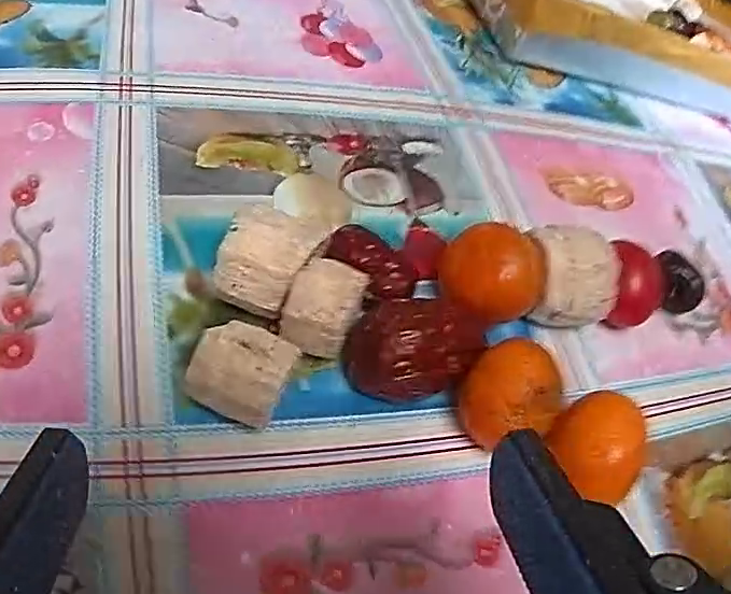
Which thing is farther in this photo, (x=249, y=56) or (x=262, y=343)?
(x=249, y=56)

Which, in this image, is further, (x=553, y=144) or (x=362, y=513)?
(x=553, y=144)

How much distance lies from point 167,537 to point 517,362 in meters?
0.102

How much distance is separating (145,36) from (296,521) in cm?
20.9

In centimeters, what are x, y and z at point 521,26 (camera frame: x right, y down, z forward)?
(8.4, -13.9, 31.8)

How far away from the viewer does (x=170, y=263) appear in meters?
0.195

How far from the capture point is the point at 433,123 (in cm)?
27.7

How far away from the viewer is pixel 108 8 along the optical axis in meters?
0.264

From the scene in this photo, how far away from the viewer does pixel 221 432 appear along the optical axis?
0.168 metres

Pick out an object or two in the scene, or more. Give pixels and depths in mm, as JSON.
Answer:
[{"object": "big red date", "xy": [412, 349], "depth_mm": 180}]

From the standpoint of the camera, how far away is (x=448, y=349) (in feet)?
0.604

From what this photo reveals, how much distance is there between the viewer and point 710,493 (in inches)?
8.21

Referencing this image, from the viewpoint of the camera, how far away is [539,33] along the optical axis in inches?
12.59

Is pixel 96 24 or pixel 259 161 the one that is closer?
pixel 259 161

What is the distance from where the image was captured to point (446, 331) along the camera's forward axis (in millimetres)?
186

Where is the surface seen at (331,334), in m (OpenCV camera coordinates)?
(-0.009, 0.010, 0.175)

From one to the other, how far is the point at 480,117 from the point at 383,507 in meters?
0.190

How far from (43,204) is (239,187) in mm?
67
